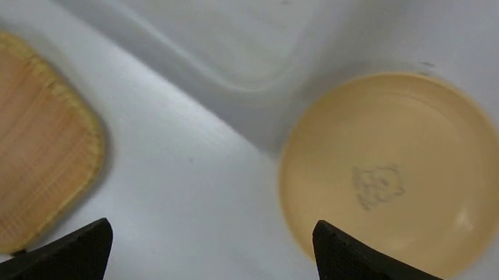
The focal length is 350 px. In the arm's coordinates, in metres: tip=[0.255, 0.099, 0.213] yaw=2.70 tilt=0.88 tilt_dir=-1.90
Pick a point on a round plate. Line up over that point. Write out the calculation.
Round plate: pixel (389, 172)
Where the gripper would land: (247, 201)
Error right in the picture: about 0.137 m
Error up in the picture: about 0.029 m
Picture right, in the arm's axes = (cos(yaw), sin(yaw)) = (cos(2.70), sin(2.70)) = (-0.904, 0.427)
Picture up, in the arm's axes = (-sin(yaw), cos(yaw)) = (-0.427, -0.904)
Move = error right * picture right + error up * picture up = 0.137 * (-0.904, 0.427) + 0.029 * (-0.427, -0.904) = (-0.136, 0.032) m
Target = tip + move = (0.255, 0.099) + (-0.136, 0.032) = (0.119, 0.131) m
Distance to move = sqrt((-0.136)^2 + 0.032^2) = 0.140 m
Already lined up (within 0.02 m)? 0.140 >= 0.02, so no
